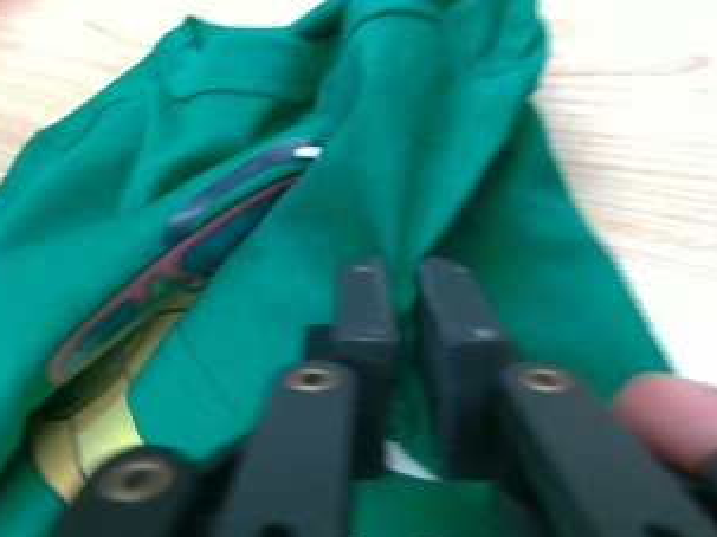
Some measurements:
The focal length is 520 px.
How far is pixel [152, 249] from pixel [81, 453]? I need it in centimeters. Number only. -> 5.9
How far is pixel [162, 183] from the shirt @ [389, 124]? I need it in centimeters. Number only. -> 8.9
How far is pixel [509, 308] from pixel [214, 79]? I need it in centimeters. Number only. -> 14.0
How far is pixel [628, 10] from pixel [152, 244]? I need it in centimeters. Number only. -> 17.7
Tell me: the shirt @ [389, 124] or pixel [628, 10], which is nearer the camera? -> shirt @ [389, 124]
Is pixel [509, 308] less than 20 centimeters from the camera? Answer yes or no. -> yes
